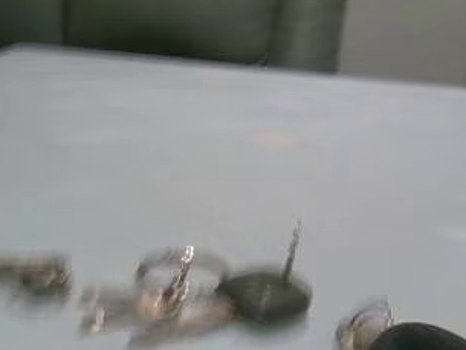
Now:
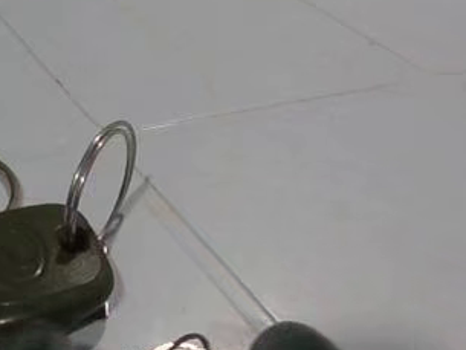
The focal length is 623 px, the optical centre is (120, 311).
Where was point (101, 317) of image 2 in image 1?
[299, 316]
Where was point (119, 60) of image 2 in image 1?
[229, 222]
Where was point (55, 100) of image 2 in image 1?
[210, 239]
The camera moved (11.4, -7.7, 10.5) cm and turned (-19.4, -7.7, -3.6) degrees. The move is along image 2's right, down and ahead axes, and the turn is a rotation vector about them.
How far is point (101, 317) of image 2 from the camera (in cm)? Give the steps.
In image 1: (299, 316)
Lens distortion: small
With the camera's turn undone = (299, 316) rotated by (19.4, 7.7, 3.6) degrees = (414, 107)
Parallax in x = 414 - 101 = 313 px
Pixels from centre = 414 - 120 = 294 px
Depth = (focal length * move right - pixels from centre * move ahead) / parallax = (623 * 11.4 - 294 * 10.5) / 313 = (7102.2 - 3087) / 313 = 4015.2 / 313 = 12.8 cm
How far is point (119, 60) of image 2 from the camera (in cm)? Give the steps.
In image 1: (229, 222)
Lens distortion: small
With the camera's turn undone = (229, 222) rotated by (19.4, 7.7, 3.6) degrees = (351, -10)
Parallax in x = 351 - 119 = 232 px
Pixels from centre = 351 - 120 = 231 px
Depth = (focal length * move right - pixels from centre * move ahead) / parallax = (623 * 11.4 - 231 * 10.5) / 232 = (7102.2 - 2425.5) / 232 = 4676.7 / 232 = 20.2 cm
